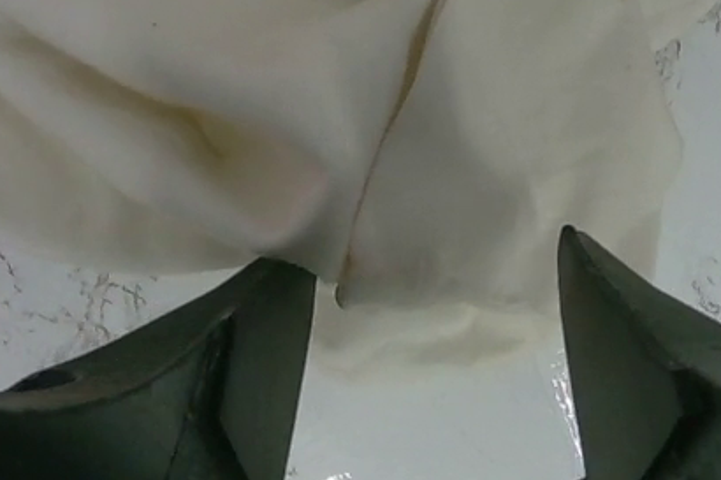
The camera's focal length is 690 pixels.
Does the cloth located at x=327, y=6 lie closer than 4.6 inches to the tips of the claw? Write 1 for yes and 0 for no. 1
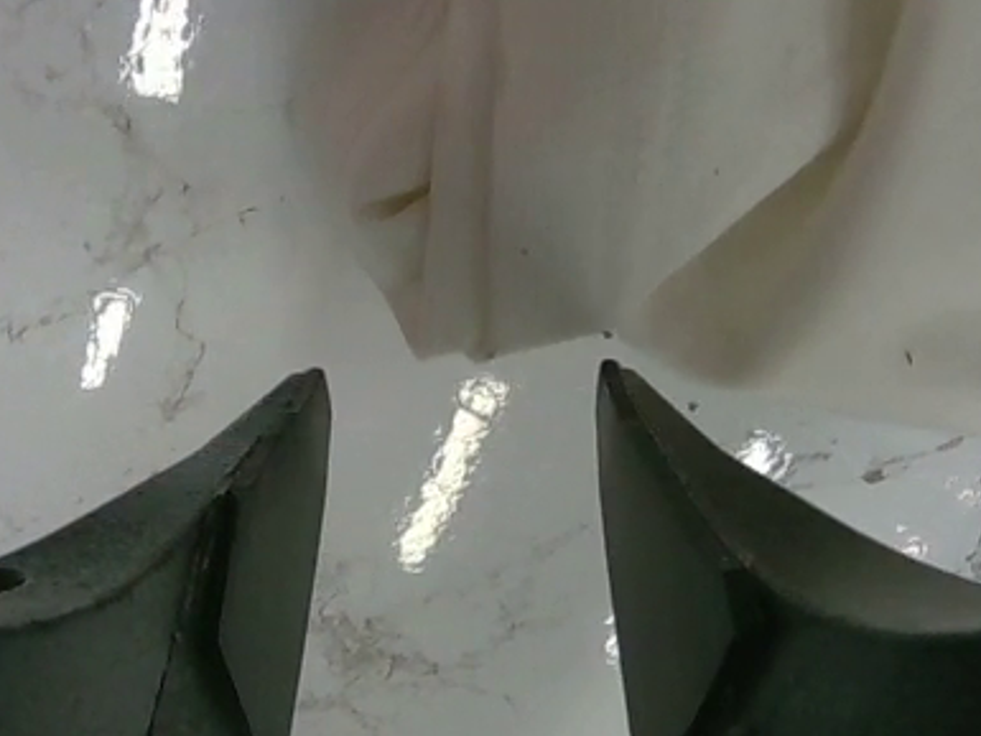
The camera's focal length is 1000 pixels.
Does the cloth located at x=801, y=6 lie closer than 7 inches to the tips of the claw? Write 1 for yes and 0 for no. 1
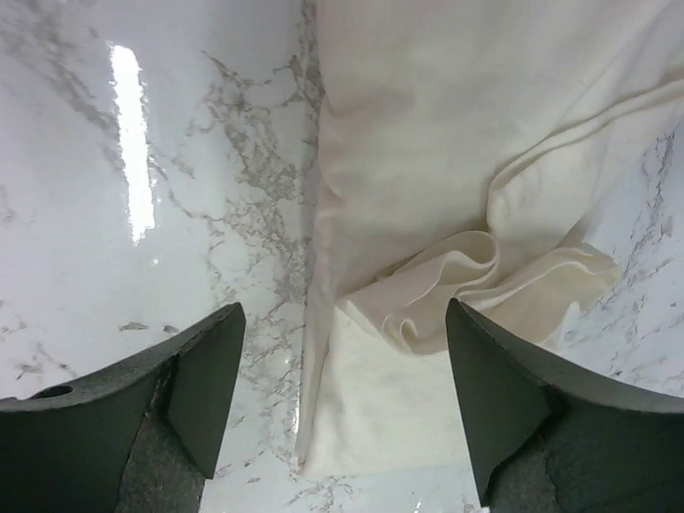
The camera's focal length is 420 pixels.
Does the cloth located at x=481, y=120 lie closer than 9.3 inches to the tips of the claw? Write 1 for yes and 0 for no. 1
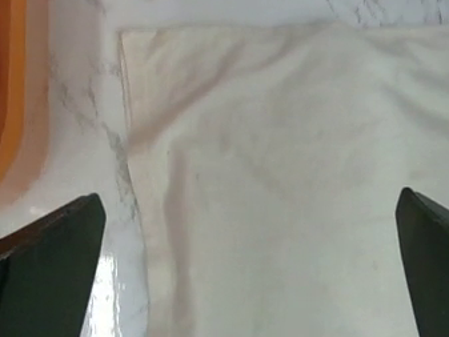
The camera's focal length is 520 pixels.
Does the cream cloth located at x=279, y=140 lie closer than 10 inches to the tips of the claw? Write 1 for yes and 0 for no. 0
